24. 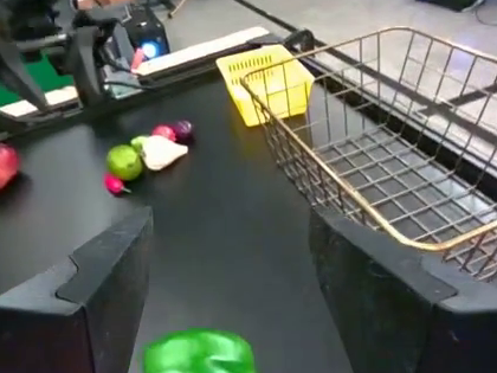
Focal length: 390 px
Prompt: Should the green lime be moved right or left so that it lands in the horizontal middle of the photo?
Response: right

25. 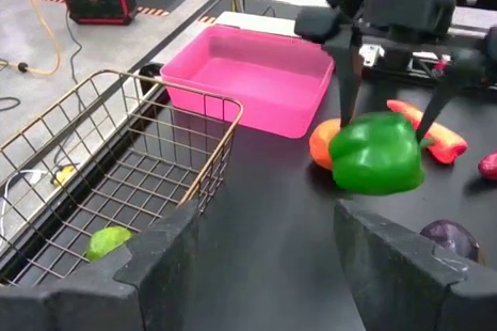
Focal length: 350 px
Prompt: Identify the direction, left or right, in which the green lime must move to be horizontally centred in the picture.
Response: right

